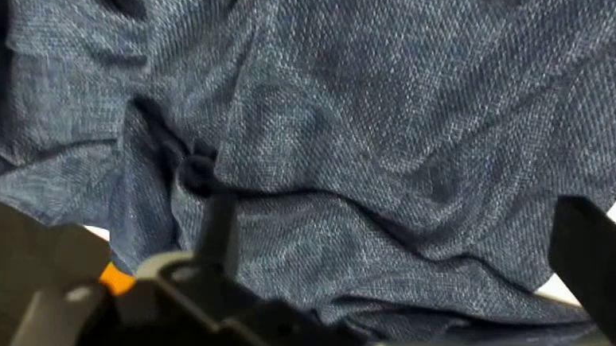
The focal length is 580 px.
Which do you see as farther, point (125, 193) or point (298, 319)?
point (125, 193)

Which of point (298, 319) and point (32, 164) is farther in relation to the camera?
point (32, 164)

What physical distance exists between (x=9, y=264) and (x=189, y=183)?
1.694 meters

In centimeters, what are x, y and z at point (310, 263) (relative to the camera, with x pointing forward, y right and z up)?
(53.7, 0.2, -8.3)

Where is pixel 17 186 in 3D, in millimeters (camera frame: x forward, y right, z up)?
(539, -273, -13)

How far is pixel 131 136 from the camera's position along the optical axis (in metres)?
0.455

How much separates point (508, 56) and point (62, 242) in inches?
65.30

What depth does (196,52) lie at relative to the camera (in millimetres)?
427

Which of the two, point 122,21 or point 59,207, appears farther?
point 59,207

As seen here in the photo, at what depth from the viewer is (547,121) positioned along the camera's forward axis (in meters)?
0.419

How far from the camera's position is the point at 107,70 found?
0.446 meters

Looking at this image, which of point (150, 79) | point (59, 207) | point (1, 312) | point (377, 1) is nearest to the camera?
point (377, 1)

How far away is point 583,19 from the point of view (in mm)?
367

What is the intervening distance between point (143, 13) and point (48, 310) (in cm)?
34.4

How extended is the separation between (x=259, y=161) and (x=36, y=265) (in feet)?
5.424

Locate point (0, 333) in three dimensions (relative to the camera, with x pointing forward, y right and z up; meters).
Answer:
(2.104, -1.123, -0.586)

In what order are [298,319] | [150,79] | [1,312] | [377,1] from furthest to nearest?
[1,312] → [150,79] → [377,1] → [298,319]

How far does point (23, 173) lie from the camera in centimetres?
52.5

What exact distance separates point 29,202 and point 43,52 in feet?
0.594

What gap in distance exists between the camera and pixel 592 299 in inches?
5.68

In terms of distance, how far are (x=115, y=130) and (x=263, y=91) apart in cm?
14.5

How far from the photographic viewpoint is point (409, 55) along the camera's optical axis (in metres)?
0.408

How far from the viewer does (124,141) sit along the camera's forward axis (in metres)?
0.455
